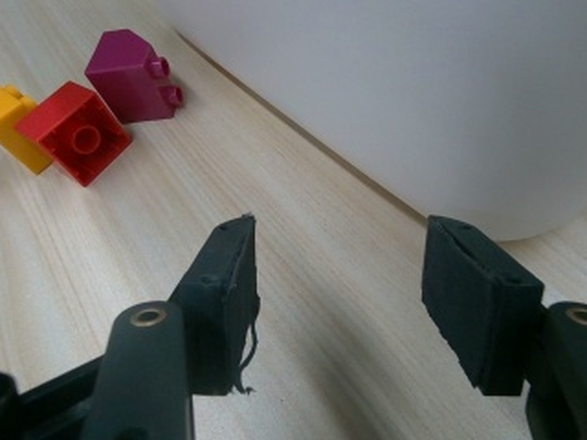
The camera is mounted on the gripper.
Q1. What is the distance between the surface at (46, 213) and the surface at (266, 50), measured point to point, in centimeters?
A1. 12.2 cm.

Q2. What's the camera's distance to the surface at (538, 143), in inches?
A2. 3.6 in.

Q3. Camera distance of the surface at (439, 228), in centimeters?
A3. 8.4 cm.

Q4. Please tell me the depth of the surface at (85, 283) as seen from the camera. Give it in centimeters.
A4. 15.8 cm.

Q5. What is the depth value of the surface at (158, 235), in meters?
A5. 0.164 m.

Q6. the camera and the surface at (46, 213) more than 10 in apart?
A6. No.

